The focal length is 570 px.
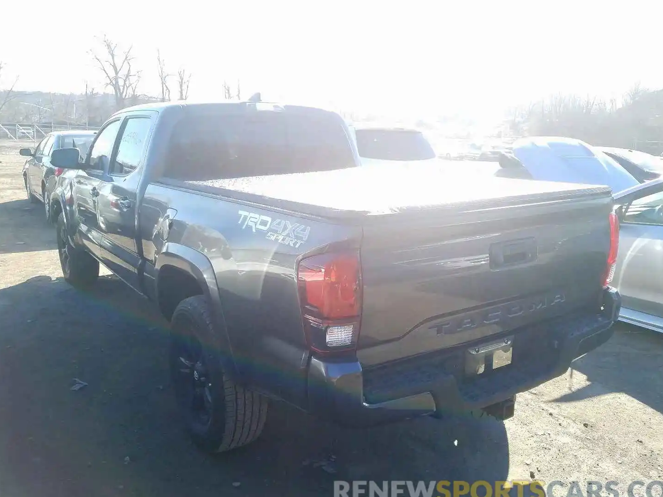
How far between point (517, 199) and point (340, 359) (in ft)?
4.00

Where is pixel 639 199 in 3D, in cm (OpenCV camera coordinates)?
(307, -49, 562)

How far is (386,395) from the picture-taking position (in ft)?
8.14

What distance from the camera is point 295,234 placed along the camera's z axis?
251cm

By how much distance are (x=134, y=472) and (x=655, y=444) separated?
314cm

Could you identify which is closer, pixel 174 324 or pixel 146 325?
pixel 174 324

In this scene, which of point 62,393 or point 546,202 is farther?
point 62,393

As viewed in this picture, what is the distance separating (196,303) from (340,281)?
1.26 meters

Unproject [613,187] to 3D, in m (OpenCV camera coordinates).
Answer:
(3.90, -0.85, 7.81)

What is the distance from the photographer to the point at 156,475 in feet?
10.6

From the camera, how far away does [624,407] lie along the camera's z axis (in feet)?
13.0

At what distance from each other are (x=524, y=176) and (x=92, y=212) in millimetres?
6183

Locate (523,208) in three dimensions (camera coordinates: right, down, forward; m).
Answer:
(0.96, -0.20, 2.83)

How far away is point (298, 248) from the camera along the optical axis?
2.46 m

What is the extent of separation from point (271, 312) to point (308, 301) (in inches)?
11.9

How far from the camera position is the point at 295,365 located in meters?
2.53

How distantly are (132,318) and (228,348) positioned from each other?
10.3ft

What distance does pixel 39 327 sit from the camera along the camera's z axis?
5463 millimetres

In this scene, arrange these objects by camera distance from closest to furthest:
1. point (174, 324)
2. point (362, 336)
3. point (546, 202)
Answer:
point (362, 336), point (546, 202), point (174, 324)

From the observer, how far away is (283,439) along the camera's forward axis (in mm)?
3635

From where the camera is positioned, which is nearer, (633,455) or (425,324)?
(425,324)

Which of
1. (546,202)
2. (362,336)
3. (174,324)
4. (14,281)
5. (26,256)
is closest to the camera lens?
(362,336)

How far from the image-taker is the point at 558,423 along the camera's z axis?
3780 millimetres
